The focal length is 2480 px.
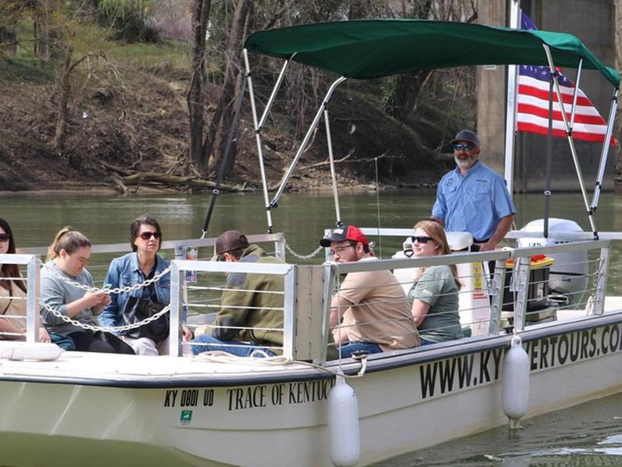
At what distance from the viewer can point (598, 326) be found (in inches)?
697

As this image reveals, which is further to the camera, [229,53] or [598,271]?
[229,53]

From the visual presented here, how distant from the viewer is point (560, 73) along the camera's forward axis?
19864 millimetres

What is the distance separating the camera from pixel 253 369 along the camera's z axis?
1236 centimetres

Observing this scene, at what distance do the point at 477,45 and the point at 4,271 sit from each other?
19.0ft

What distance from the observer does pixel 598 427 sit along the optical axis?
54.8ft

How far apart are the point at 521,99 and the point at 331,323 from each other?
7.52 m

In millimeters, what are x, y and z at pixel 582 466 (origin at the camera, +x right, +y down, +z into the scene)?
(1647, 1411, 15074)

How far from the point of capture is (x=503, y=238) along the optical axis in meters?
18.7

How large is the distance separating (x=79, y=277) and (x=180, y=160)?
63.1m

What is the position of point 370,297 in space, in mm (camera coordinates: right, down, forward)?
(340, 364, 14118)

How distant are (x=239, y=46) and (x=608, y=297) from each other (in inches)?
2078

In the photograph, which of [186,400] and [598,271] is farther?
[598,271]

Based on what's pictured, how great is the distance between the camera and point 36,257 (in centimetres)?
1269

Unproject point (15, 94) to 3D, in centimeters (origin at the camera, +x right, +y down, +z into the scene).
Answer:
(-938, -442, 7873)

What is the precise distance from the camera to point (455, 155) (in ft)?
63.0

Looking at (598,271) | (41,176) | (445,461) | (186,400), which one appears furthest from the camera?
(41,176)

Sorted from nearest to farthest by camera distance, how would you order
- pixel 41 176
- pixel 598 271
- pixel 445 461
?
pixel 445 461 → pixel 598 271 → pixel 41 176

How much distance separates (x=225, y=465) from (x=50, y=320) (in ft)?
6.34

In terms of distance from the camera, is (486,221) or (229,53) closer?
(486,221)

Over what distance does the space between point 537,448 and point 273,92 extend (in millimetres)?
4298

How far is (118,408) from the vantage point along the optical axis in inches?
463

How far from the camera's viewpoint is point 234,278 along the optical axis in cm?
1338
